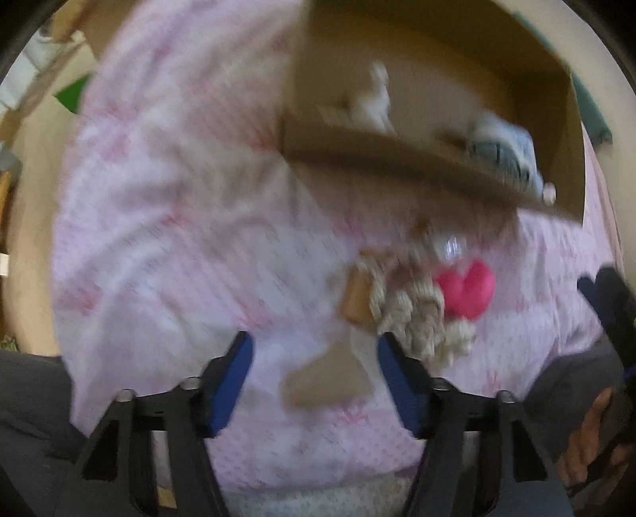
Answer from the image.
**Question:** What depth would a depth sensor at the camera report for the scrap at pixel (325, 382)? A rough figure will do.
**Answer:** 14 centimeters

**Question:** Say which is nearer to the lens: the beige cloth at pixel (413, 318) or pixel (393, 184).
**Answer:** the beige cloth at pixel (413, 318)

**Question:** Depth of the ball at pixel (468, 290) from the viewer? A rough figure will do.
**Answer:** 15 centimeters

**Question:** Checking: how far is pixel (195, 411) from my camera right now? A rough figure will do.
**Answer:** 6 centimeters

